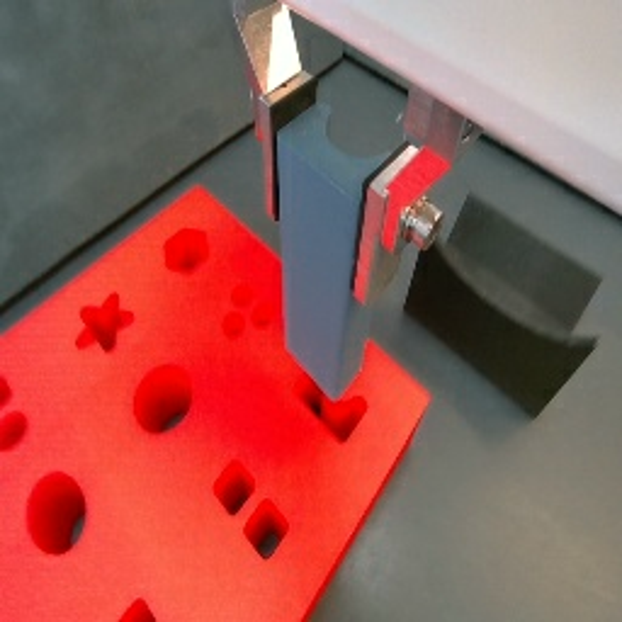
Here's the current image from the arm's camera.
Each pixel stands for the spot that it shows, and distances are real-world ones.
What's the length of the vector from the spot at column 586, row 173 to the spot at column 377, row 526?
22.0 centimetres or so.
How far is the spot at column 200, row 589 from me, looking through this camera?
About 18.3 centimetres.
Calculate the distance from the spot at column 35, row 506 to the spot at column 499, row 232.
Just about 37.5 centimetres.
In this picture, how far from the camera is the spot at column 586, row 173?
Close to 6.3 centimetres.
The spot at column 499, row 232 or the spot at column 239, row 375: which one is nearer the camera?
The spot at column 239, row 375 is closer to the camera.
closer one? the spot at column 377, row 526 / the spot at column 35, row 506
That would be the spot at column 35, row 506.
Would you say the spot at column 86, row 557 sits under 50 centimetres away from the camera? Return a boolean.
true
